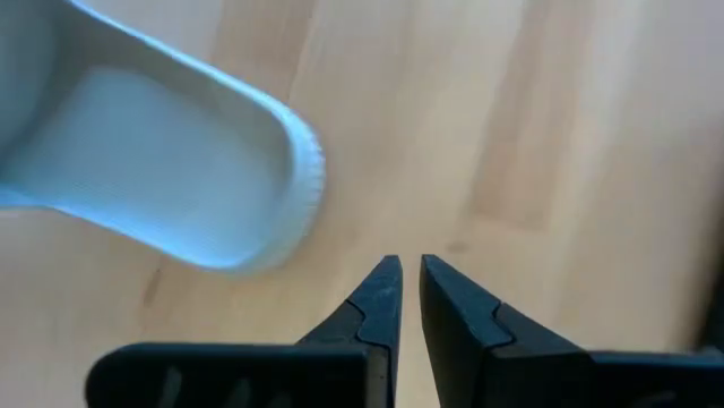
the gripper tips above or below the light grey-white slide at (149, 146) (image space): below
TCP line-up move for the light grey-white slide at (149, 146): left by 0.12 m, up by 0.02 m
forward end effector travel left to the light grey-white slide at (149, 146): 0.08 m
